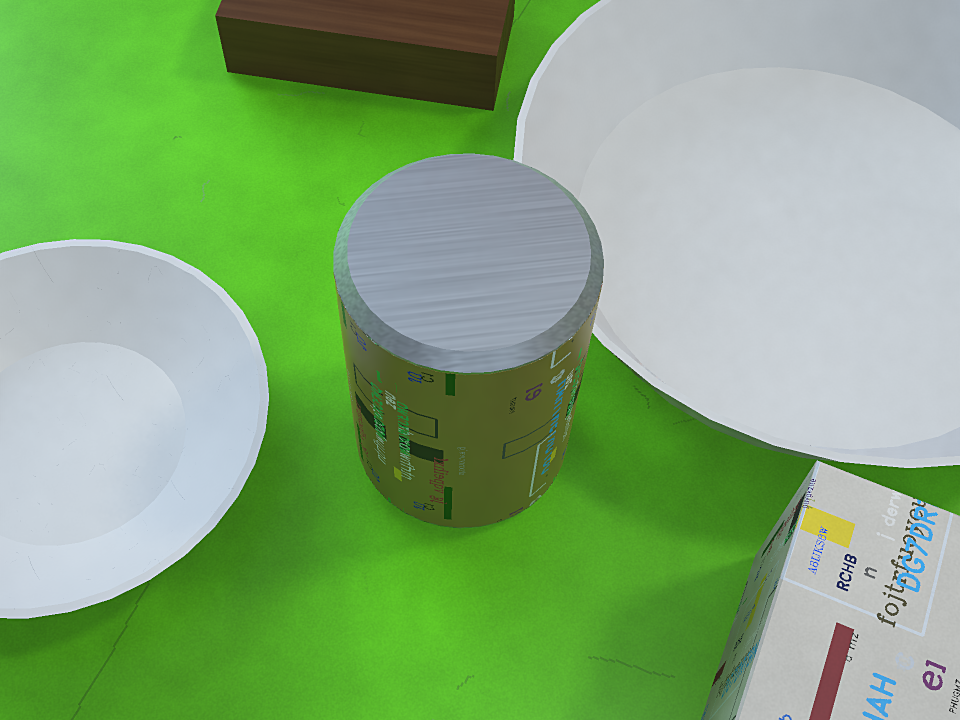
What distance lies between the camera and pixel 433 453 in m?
0.333

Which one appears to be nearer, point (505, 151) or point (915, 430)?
point (915, 430)

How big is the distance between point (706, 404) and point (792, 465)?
0.120 ft

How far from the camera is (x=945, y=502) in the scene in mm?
393

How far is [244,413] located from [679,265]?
0.175 m

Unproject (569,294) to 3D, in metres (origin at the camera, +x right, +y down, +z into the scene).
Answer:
(0.024, -0.017, 0.299)

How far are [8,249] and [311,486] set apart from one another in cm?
15.8

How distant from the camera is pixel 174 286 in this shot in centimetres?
40.5

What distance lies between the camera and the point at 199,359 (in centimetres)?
40.0

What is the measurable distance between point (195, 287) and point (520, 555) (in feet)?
0.486

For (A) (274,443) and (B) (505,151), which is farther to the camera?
(B) (505,151)

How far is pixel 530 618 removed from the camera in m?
0.367

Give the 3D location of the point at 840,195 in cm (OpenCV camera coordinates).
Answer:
(14.6, -6.6, 45.8)

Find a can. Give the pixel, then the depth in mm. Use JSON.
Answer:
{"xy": [465, 333], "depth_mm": 292}

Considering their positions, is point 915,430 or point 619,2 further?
point 619,2

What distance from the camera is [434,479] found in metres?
0.348

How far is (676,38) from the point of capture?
47.7cm

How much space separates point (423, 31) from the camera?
0.460 m
